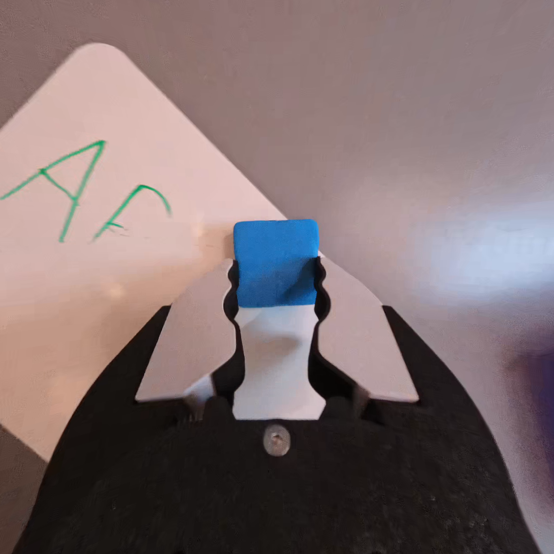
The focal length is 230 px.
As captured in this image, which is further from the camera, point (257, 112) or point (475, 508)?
point (257, 112)

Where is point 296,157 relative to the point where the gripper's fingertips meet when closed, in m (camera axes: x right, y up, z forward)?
(0.013, 0.070, 0.008)

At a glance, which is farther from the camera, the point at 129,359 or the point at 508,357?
the point at 508,357

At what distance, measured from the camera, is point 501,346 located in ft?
0.534

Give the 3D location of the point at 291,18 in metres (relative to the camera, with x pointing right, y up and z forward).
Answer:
(0.009, 0.164, 0.147)

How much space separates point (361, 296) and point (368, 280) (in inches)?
2.59

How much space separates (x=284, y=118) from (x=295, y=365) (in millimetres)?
164

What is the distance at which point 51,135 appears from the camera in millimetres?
147

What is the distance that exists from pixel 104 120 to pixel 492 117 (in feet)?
0.828

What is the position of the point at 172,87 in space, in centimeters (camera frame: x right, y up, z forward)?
(-6.6, 12.0, 14.8)

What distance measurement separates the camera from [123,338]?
0.509 feet

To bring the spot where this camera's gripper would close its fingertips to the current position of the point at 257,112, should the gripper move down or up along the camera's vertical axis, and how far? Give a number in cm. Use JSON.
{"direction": "up", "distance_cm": 9.8}

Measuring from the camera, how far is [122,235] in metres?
0.152

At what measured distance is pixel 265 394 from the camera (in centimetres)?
16.0

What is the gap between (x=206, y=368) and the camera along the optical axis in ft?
0.224

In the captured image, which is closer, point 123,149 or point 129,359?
point 129,359

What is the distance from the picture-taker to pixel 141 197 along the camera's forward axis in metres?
0.150

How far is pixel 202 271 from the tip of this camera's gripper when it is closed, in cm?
5.0

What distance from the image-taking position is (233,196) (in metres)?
0.152

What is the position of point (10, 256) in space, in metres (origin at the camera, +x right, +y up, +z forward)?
(-0.172, 0.013, 0.150)

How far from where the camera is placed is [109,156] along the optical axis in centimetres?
14.8

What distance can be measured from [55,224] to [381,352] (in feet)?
0.656

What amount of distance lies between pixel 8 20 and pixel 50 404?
244 millimetres

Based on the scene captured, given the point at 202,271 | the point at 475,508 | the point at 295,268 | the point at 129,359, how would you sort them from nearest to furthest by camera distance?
1. the point at 475,508
2. the point at 129,359
3. the point at 295,268
4. the point at 202,271

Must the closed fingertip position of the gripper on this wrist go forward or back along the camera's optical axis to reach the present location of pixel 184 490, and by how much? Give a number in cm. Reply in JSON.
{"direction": "back", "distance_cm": 10.2}

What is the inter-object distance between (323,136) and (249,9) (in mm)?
91

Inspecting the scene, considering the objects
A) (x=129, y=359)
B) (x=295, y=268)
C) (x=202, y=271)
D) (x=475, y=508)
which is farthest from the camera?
(x=202, y=271)
